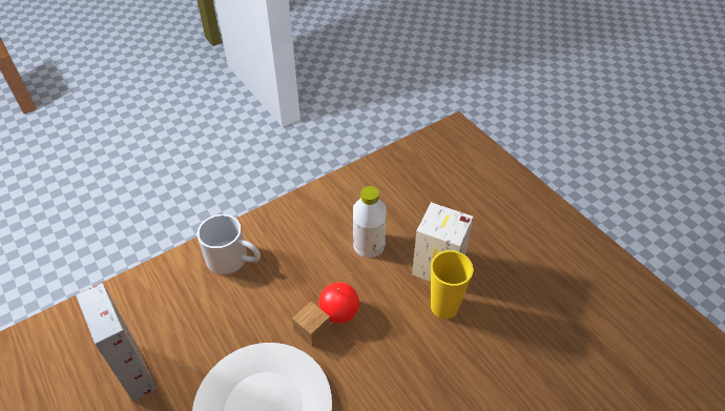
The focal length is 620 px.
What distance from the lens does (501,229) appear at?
1.148 meters

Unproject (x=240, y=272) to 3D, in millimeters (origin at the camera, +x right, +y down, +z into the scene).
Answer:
(-215, 118, 1085)

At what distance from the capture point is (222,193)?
2.291 m

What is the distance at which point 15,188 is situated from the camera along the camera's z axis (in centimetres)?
230.8

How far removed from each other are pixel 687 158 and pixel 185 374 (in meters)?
2.179

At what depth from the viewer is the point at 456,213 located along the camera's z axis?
101.0 cm

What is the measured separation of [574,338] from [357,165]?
528 mm

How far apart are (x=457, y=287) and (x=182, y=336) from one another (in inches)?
17.70

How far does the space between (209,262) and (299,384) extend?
10.64 inches

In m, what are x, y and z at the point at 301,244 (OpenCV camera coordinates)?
(-0.112, 0.071, 1.126)

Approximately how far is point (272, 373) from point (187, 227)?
1.332 metres

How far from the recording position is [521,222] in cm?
116.0

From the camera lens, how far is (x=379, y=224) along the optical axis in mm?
1044

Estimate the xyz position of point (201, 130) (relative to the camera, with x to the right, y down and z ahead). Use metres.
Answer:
(-0.660, -0.305, 2.517)

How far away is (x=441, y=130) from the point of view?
132.6 centimetres

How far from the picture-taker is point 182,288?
1.064m

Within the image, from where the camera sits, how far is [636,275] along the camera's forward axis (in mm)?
1081

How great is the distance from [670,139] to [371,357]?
6.621 ft
